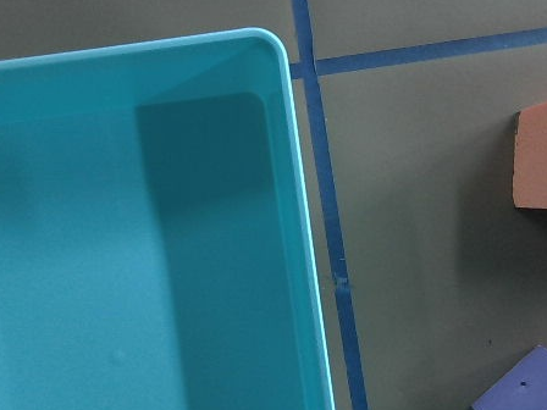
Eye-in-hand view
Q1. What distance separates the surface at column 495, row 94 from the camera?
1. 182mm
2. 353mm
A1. 2

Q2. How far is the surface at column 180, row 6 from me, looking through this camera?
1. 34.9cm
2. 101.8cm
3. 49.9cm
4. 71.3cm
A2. 1

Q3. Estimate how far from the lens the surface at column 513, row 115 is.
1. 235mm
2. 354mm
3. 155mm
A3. 2

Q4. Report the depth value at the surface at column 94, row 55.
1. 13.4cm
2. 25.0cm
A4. 2

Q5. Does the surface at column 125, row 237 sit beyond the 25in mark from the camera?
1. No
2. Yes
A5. 1

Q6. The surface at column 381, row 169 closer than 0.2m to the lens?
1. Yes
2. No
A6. 2

